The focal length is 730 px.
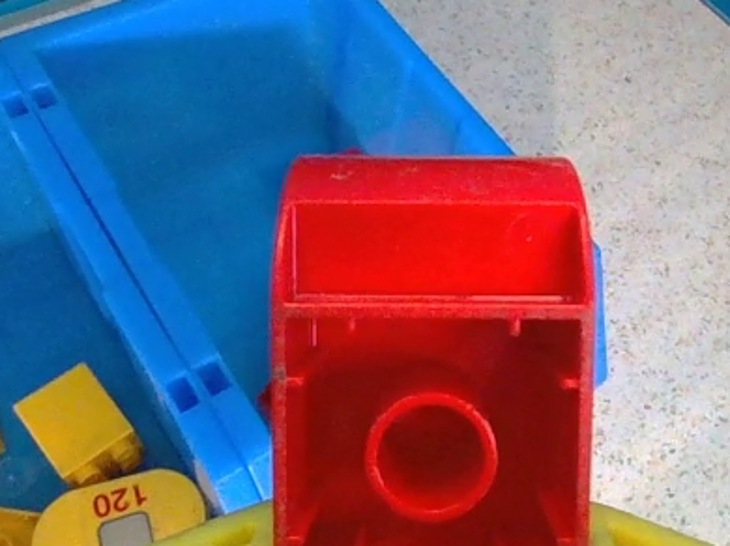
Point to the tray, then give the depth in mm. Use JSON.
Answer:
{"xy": [107, 247], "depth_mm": 256}

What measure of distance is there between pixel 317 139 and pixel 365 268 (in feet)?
1.163

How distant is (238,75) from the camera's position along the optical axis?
1.207ft

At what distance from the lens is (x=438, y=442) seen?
82 millimetres

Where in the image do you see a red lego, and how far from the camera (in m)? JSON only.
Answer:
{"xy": [431, 431], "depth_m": 0.081}

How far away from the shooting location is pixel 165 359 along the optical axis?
0.237m

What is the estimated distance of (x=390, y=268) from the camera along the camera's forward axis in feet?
0.249

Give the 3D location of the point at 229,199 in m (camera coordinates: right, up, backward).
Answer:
(-0.072, 0.040, -0.399)

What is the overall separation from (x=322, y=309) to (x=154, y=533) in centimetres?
24.3

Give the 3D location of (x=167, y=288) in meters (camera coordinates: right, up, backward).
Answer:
(-0.066, -0.005, -0.249)

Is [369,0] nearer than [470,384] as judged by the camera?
No

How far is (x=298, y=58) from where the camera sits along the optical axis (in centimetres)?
38.1

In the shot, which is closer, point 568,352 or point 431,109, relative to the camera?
point 568,352

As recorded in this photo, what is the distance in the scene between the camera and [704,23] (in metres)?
0.514

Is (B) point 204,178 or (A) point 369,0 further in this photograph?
(B) point 204,178

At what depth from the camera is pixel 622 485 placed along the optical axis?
1.119 feet

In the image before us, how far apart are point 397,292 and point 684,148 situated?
0.433m

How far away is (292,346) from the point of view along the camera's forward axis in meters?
0.074

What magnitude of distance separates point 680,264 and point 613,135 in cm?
9.7
